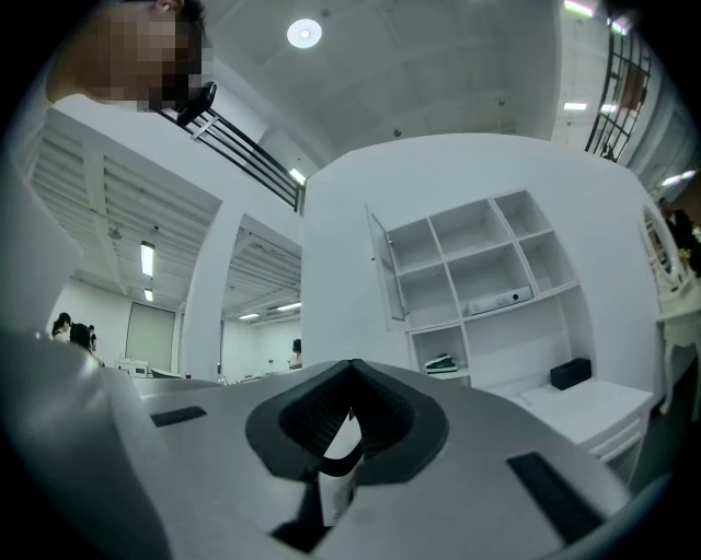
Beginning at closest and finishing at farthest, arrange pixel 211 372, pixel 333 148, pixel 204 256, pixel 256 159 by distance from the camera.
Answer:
pixel 211 372 < pixel 204 256 < pixel 256 159 < pixel 333 148

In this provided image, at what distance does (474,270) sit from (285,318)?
5.69m

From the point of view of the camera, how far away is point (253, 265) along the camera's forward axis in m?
2.48

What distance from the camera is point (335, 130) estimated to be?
354.2cm

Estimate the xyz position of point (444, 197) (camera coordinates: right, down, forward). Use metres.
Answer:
(0.775, -0.691, 1.169)

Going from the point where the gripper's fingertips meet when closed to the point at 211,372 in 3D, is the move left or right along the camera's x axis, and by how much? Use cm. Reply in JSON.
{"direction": "left", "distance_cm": 86.1}

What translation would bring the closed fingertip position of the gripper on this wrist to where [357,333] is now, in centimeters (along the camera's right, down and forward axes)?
(6.7, 34.5, 113.1)

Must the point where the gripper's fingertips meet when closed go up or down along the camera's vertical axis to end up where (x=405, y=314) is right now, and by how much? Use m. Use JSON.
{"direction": "down", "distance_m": 0.126}

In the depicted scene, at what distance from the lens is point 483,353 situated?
785mm

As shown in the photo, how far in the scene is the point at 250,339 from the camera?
6303 mm

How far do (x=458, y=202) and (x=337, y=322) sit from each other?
137.7 centimetres

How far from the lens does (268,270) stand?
2.69m

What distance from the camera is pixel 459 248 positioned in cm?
100.8

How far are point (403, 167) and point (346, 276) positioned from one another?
126.6 cm

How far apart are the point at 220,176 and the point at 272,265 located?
1606 millimetres

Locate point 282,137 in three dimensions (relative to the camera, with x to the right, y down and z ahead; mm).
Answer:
(-1654, -3533, 3127)

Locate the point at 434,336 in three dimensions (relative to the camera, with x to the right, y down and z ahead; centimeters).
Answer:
(53.6, 35.0, 95.7)

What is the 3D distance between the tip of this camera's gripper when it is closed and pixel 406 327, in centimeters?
79.1

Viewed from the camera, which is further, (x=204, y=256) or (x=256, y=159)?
(x=256, y=159)

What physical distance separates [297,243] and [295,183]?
1.25 meters

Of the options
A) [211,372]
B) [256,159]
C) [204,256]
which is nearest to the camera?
[211,372]

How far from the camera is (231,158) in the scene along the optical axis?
54.16 inches

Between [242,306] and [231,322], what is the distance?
7.324 feet

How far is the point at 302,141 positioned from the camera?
2692 mm

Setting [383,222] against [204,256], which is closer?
[204,256]

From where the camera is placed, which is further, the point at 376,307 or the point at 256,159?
the point at 256,159

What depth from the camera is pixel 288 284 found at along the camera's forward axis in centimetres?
326.9
